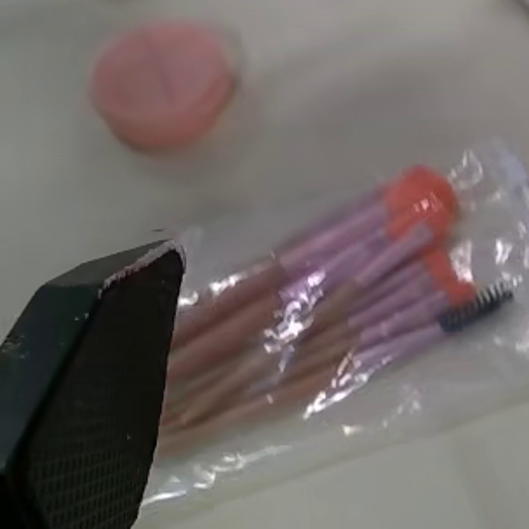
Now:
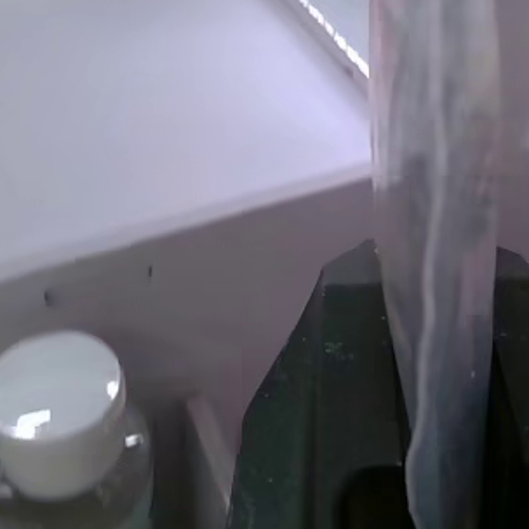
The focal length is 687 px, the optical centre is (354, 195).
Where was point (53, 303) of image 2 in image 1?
out of view
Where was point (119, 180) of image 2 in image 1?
out of view
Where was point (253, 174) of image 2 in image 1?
out of view
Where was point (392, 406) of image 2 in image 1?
on the gripper
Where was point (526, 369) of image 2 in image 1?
on the gripper
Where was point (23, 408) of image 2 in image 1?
out of view
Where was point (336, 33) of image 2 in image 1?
out of view
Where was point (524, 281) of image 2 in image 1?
on the gripper
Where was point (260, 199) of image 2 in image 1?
out of view
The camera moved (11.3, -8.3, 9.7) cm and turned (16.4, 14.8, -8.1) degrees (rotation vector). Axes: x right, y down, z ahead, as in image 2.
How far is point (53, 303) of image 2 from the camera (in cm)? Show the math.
Same point in image 1: out of view, so can't triangulate
Depth by eye ≈ 13.3 cm
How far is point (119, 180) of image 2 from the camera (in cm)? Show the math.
Same point in image 1: out of view, so can't triangulate
Depth by eye ≈ 15.1 cm
